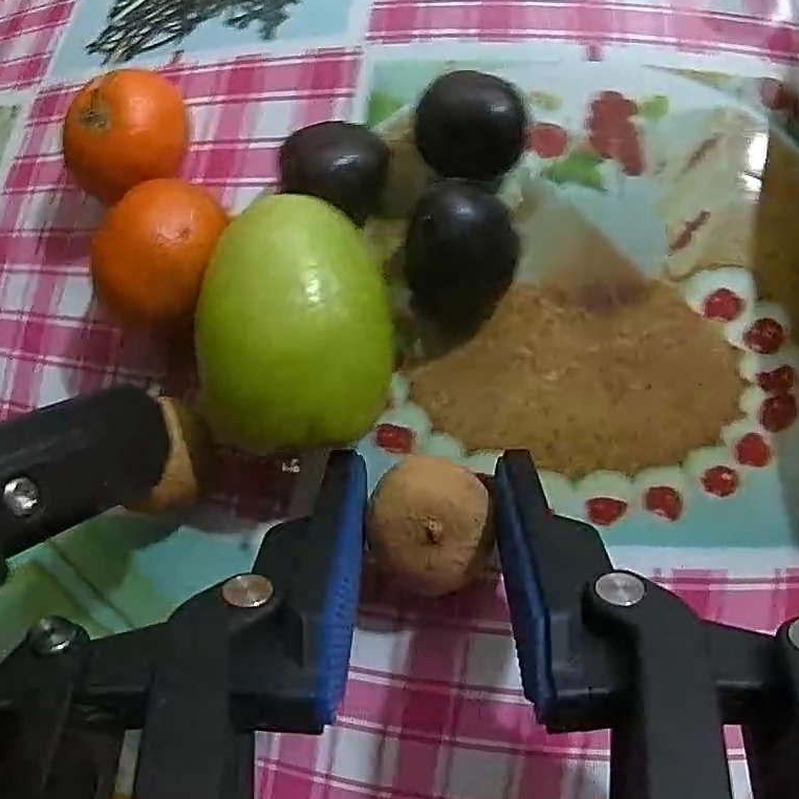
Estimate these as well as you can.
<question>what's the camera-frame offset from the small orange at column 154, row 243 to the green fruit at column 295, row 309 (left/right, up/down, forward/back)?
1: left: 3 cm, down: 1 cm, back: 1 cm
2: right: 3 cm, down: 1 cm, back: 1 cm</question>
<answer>2</answer>
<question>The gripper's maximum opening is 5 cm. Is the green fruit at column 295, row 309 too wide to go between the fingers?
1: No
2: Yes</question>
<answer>1</answer>
